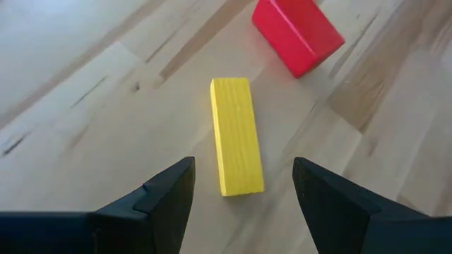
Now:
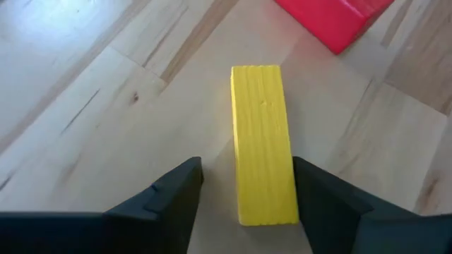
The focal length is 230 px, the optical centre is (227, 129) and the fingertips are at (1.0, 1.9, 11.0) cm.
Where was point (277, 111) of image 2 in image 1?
[247, 114]
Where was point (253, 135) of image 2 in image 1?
[231, 131]
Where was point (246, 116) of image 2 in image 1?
[225, 116]
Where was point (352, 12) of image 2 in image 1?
[308, 51]
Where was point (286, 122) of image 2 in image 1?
[254, 123]
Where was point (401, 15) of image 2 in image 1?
[345, 57]
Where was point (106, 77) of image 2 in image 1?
[114, 66]
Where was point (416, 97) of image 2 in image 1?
[345, 118]
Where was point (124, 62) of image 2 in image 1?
[130, 56]
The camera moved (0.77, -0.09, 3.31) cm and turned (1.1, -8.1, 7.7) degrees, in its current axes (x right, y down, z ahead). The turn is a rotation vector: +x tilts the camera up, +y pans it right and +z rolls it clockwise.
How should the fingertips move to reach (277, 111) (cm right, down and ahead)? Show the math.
Same point in image 1: (247, 114)
Lens distortion: small
Corrected for the turn = (247, 114) rotated by (-1.1, 8.1, -7.7) degrees = (278, 113)
Shift in y = 113 − 111 = 2 px, too small to triangulate
Depth ≈ 9.5 cm
Right of the camera = (x − centre x) × depth / focal length = (277 − 227) × 9.5 / 230 = 2.1 cm
Down from the camera = (y − centre y) × depth / focal length = (111 − 129) × 9.5 / 230 = -0.7 cm
From the fingertips = (right, down, depth) − fingertips = (2.1, -0.7, 9.5) − (1.0, 1.9, 11.0) = (1.1, -2.6, -1.5) cm
Would the fingertips close on that exact spot? no
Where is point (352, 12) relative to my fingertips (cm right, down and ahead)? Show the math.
Same point in image 1: (308, 51)
Lens distortion: small
Corrected for the turn = (308, 51) rotated by (-1.1, 8.1, -7.7) degrees = (334, 39)
Shift in y = 39 − 12 = 27 px
Pixels from centre = 39 − 129 = -90 px
Depth = (focal length × move down − pixels from centre × move ahead) / shift = (230 × (-0.09) − (-90) × 3.31) / 27 = (-20.7 − (-297.9)) / 27 = 277.2 / 27 = 10.3 cm
Right of the camera = (x − centre x) × depth / focal length = (352 − 227) × 10.3 / 230 = 5.6 cm
Down from the camera = (y − centre y) × depth / focal length = (12 − 129) × 10.3 / 230 = -5.2 cm
From the fingertips = (right, down, depth) − fingertips = (5.6, -5.2, 10.3) − (1.0, 1.9, 11.0) = (4.6, -7.1, -0.7) cm
Would the fingertips close on that exact spot? no
